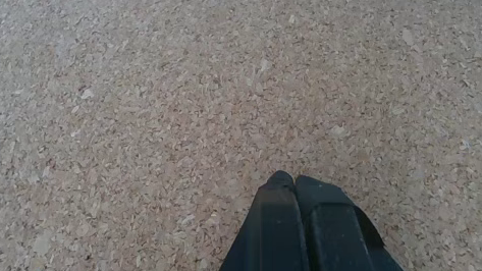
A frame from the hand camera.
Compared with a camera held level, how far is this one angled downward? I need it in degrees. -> 52
